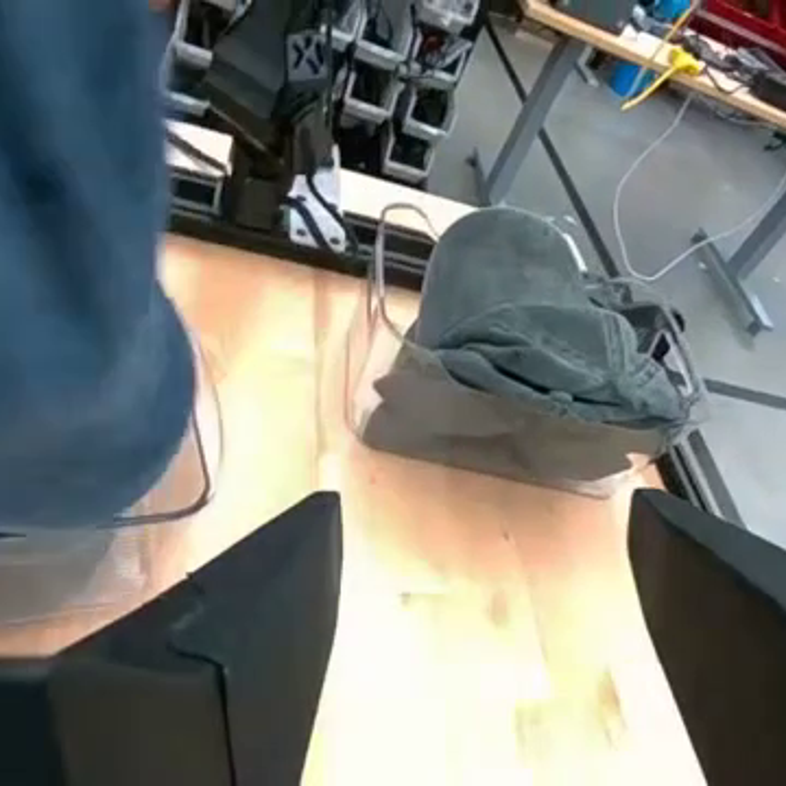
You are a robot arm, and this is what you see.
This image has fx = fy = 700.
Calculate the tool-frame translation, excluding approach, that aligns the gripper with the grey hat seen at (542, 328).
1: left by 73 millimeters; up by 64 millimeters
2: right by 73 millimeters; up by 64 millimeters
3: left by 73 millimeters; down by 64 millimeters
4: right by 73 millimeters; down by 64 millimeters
4
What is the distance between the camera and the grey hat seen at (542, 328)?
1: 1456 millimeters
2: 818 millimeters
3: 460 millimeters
3
